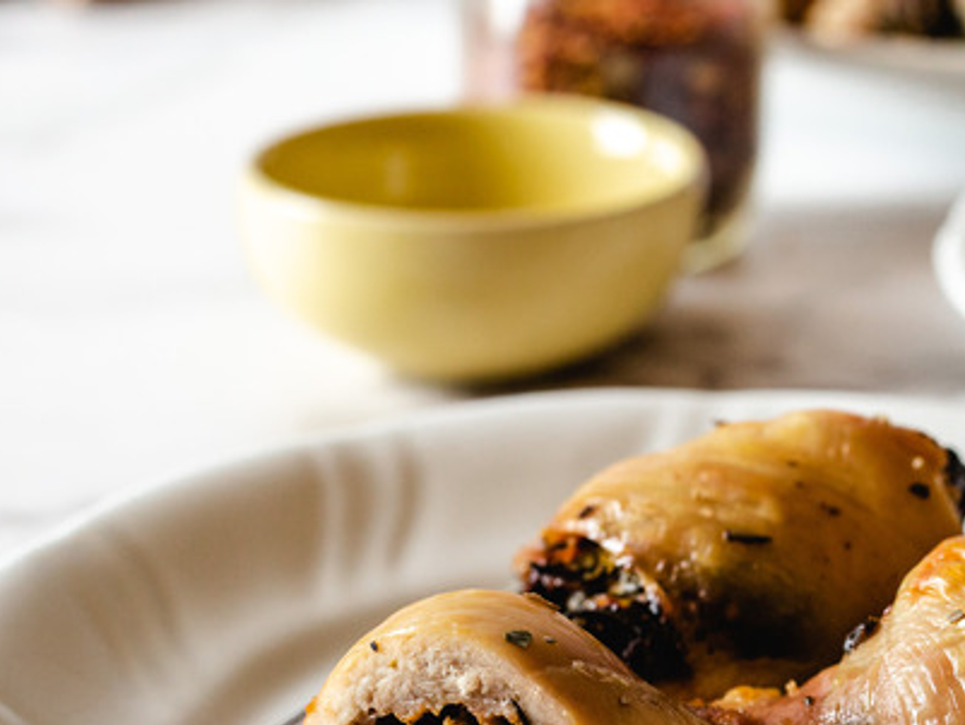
Input: From this vantage point, how far off is the yellow ceramic bowl, in inches? Roughly is fine.
Output: 25 inches
Input: I'd like the real length of the yellow ceramic bowl, please. Use inches. Roughly is fine.
Output: 4 inches
